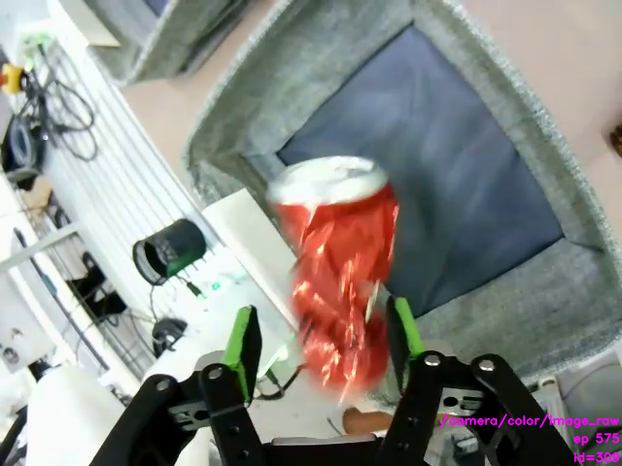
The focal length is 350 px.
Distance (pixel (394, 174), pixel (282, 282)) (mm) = 127
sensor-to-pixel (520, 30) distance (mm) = 199
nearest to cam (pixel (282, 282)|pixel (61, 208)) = pixel (282, 282)
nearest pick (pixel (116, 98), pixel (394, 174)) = pixel (394, 174)
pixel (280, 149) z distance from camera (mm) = 308
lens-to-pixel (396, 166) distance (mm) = 280
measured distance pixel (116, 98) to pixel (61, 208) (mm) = 394
